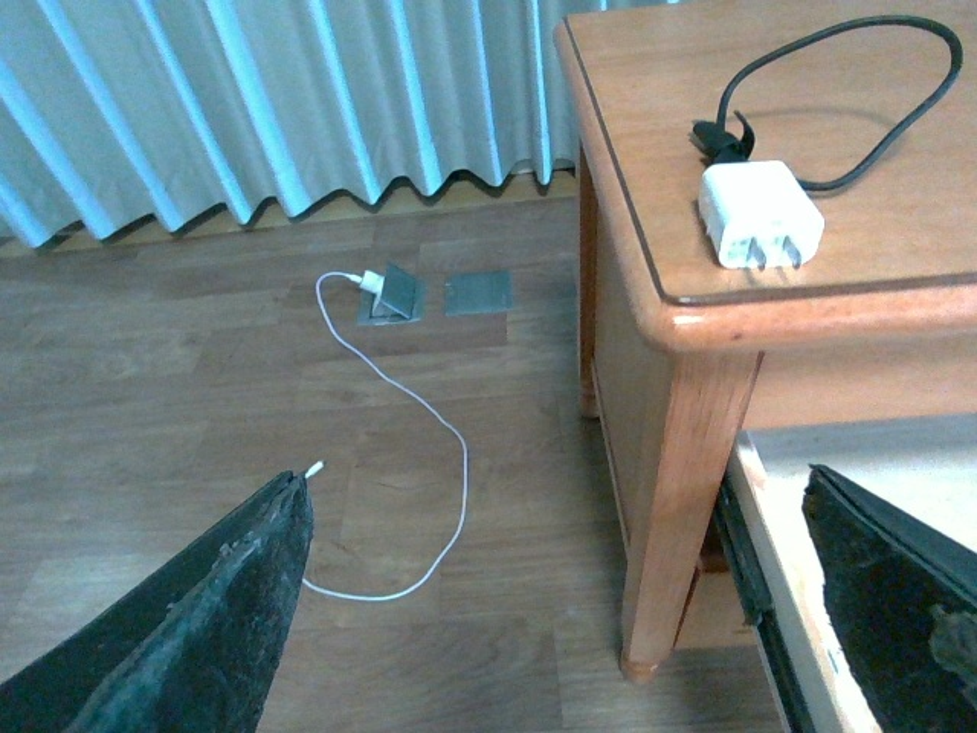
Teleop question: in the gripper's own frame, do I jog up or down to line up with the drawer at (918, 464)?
Down.

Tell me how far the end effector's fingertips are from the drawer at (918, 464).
41.3 cm.

